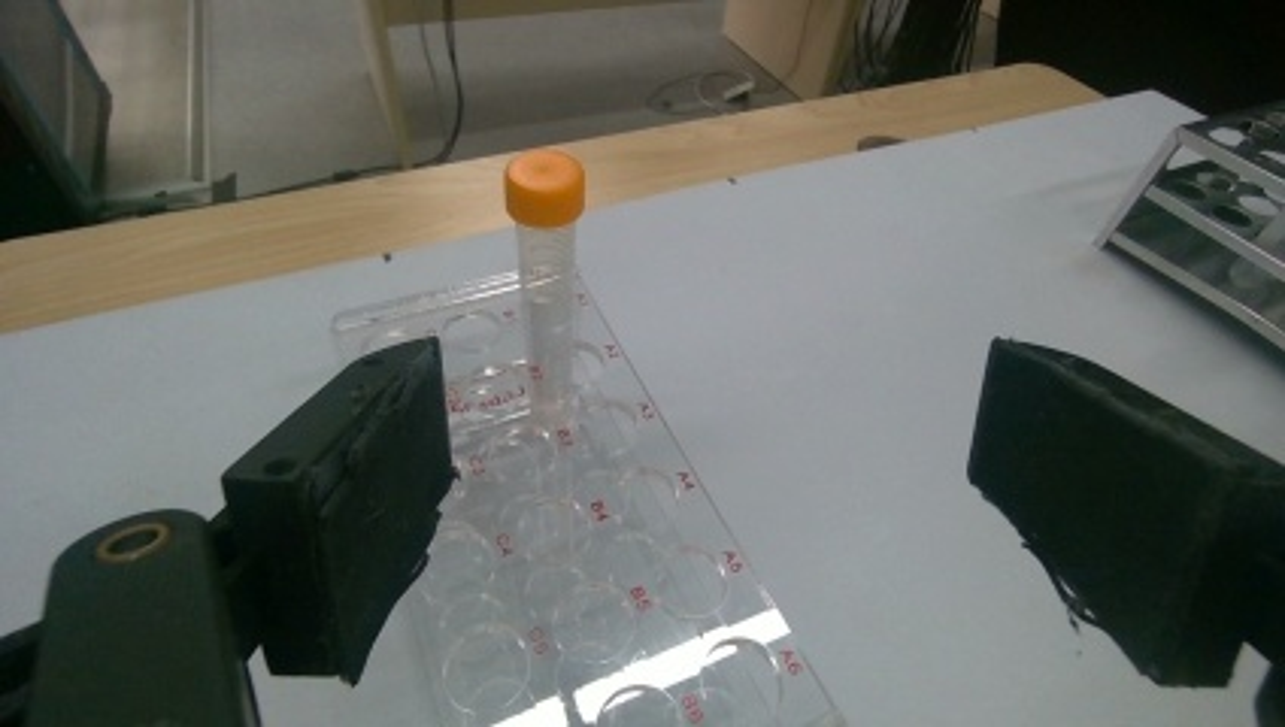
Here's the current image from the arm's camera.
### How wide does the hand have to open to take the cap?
1.9 centimeters

